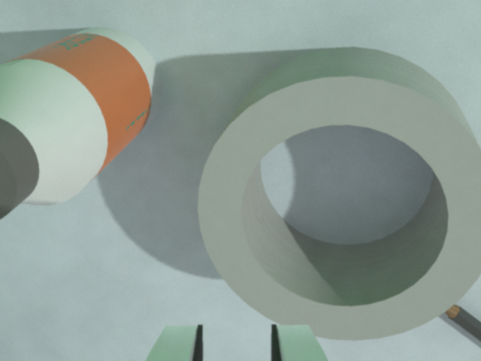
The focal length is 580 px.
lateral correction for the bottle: left
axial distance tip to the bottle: 6cm
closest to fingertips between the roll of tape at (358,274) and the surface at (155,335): the roll of tape
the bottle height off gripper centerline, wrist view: 4cm up
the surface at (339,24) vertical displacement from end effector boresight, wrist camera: 8cm up
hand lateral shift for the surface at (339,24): 4cm right
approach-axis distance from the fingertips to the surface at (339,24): 12cm
